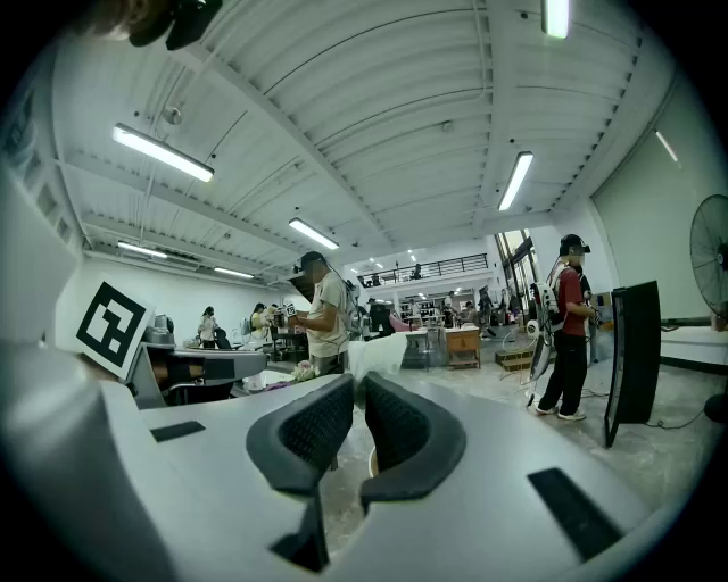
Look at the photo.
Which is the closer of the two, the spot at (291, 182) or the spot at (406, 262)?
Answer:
Closer: the spot at (291, 182)
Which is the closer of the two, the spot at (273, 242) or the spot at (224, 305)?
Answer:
Closer: the spot at (273, 242)
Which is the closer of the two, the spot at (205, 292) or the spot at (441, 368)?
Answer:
Closer: the spot at (441, 368)
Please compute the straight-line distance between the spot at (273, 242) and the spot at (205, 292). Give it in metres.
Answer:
Just about 2.81 m.
